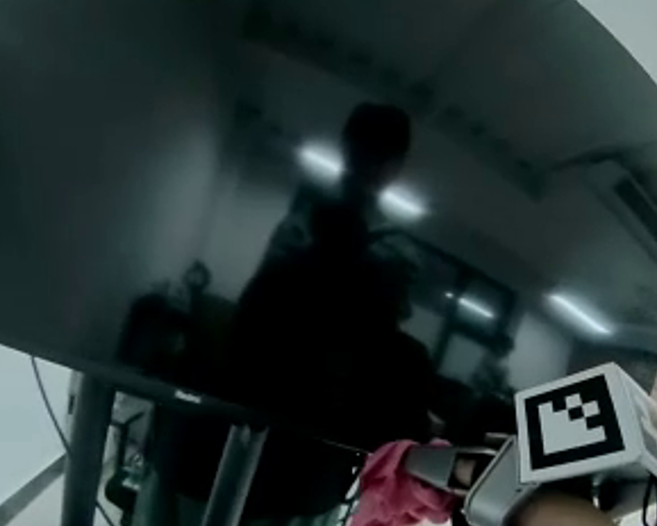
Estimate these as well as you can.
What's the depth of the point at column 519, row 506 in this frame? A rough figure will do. approximately 5 inches
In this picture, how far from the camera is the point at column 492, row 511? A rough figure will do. approximately 6 inches
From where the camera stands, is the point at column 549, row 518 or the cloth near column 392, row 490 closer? the point at column 549, row 518
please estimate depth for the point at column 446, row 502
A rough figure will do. approximately 8 inches
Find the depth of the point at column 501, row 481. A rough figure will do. approximately 6 inches
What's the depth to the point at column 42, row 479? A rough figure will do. approximately 40 inches
